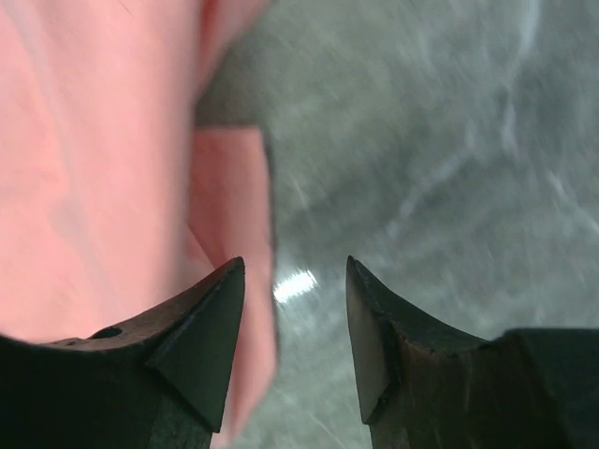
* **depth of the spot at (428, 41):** 152 millimeters
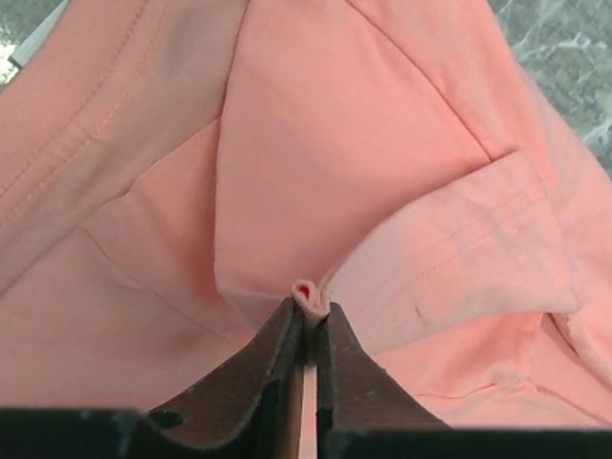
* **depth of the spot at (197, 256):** 213 millimeters
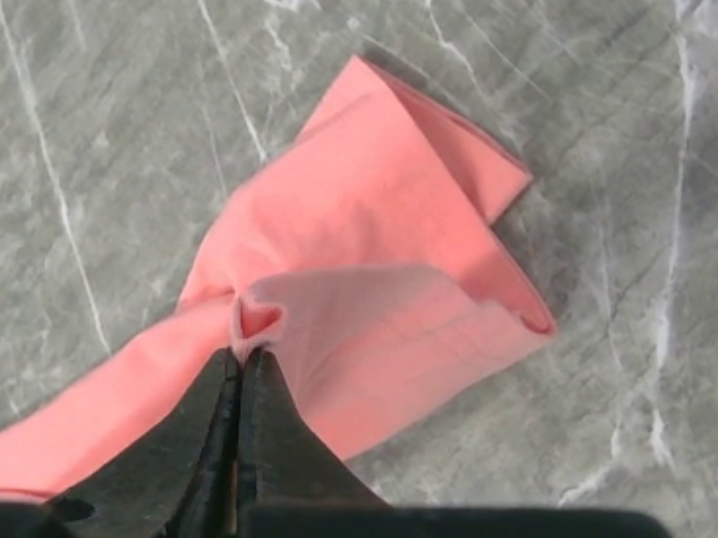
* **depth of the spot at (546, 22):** 312 millimeters
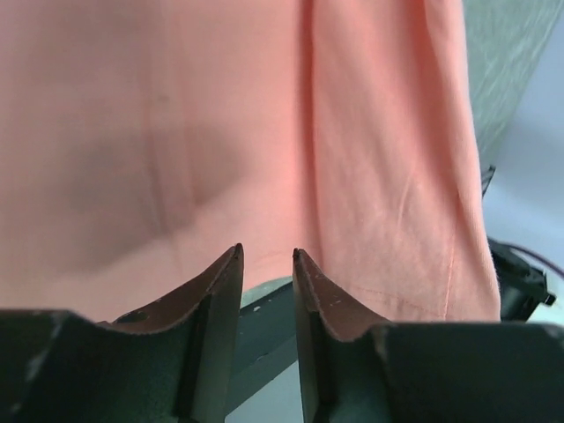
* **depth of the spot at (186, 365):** 63 millimeters
